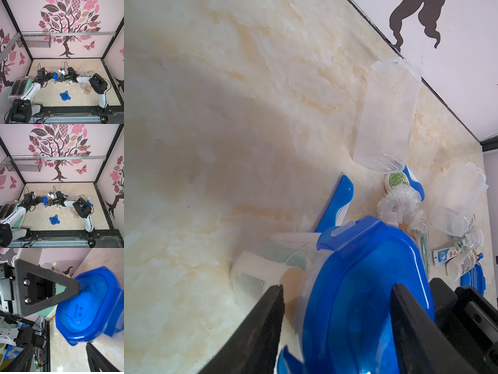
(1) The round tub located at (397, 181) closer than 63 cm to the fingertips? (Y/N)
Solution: Y
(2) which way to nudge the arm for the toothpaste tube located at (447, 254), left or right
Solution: right
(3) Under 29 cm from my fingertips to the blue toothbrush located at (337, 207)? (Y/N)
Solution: Y
